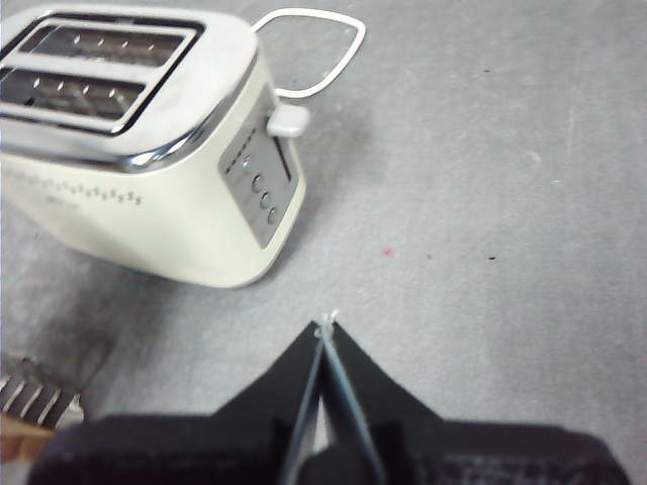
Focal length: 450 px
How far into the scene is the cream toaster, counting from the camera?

26.7 cm.

